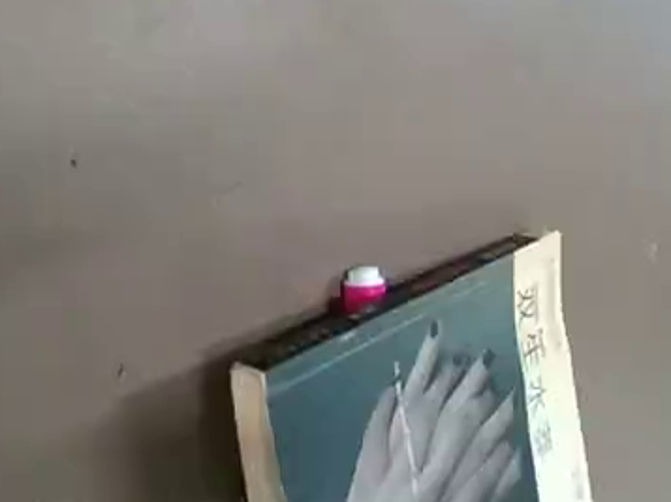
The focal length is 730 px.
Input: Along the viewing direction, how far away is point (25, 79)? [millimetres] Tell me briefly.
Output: Point (25, 79) lies at roughly 193 millimetres from the camera.
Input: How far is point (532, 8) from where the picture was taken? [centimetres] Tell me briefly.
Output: Seen from the camera, point (532, 8) lies at a depth of 36.3 centimetres.
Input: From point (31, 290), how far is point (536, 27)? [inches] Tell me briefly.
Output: Point (31, 290) and point (536, 27) are 10.9 inches apart.
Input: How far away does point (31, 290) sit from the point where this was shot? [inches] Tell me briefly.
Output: The depth of point (31, 290) is 7.7 inches.
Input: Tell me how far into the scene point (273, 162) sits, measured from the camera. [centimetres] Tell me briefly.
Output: The camera sees point (273, 162) at a depth of 25.2 centimetres.
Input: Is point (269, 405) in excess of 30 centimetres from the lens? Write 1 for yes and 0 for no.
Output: 0
